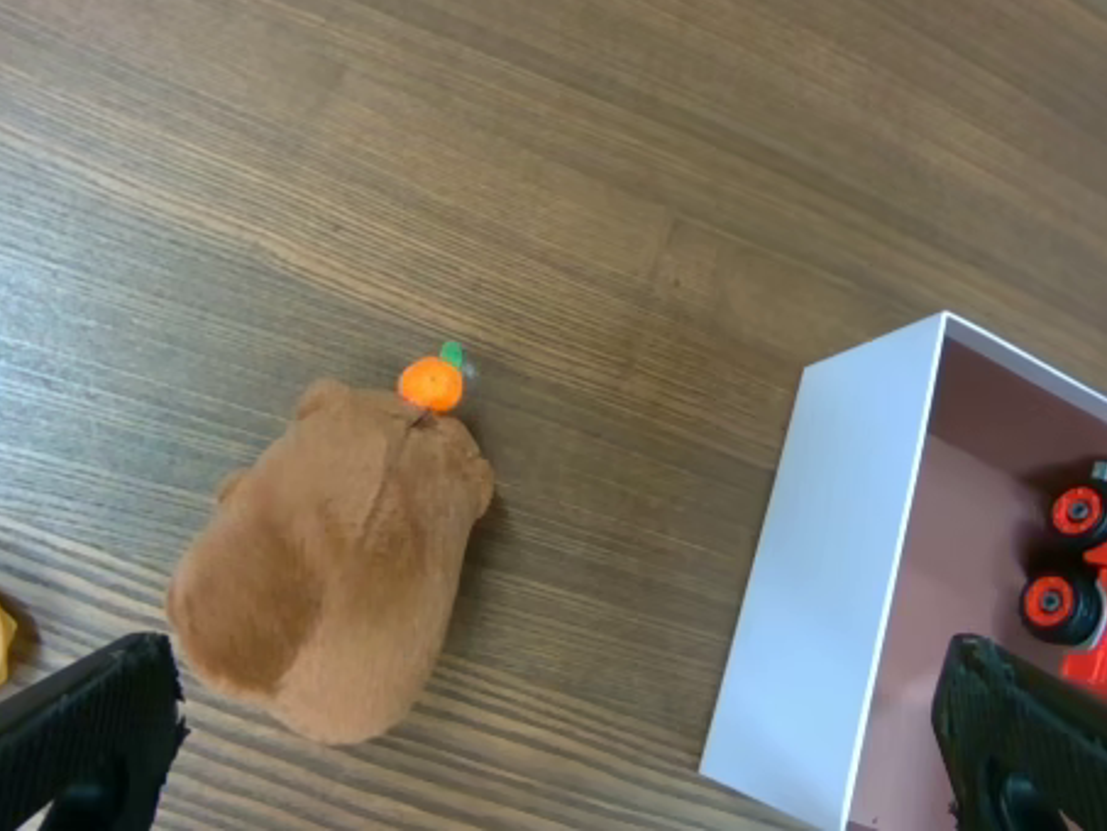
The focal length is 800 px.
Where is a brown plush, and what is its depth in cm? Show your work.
Position in the image: (328, 565)
Edges: (259, 705), (414, 406)
Apparent span = sqrt((414 - 259)**2 + (705 - 406)**2) = 337 px
True span ~ 10.1 cm
Distance from the camera = focal length * true span / apparent span = 800 * 10.1 / 337 = 24.0 cm
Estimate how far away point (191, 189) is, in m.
0.313
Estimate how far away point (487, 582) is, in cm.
31.5
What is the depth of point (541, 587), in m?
0.321
